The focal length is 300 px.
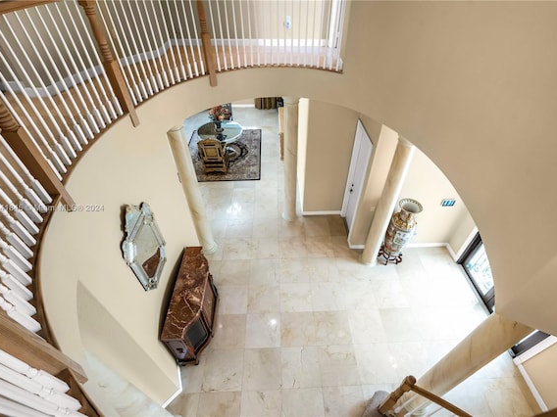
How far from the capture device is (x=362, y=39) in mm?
3452

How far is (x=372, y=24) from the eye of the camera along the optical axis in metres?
3.28

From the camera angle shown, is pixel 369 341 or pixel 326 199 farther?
pixel 326 199

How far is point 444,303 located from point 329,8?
16.8ft

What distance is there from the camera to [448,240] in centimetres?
603

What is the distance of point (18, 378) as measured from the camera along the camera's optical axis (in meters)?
1.27

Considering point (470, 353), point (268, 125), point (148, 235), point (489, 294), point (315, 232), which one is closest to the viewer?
point (470, 353)

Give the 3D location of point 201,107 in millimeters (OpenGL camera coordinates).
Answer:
(-1054, 1400, -4192)

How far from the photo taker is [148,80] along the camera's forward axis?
3400mm

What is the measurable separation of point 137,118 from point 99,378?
2417 mm

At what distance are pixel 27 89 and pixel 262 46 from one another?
9.35 feet

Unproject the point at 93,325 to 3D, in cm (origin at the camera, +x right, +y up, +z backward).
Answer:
(-148, -95, -249)

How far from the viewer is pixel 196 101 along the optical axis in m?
4.08

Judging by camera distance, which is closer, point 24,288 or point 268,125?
point 24,288

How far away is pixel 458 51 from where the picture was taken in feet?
7.98

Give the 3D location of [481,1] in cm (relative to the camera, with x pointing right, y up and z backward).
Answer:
(149, 153, -214)

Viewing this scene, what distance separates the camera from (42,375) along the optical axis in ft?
4.61

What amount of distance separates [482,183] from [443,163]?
1.97 feet

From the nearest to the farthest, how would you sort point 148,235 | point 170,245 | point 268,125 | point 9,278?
point 9,278
point 148,235
point 170,245
point 268,125

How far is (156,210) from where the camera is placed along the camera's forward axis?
3816 mm

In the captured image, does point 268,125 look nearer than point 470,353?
No

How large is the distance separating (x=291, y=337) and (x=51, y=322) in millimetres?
3818

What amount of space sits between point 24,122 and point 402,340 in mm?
5492
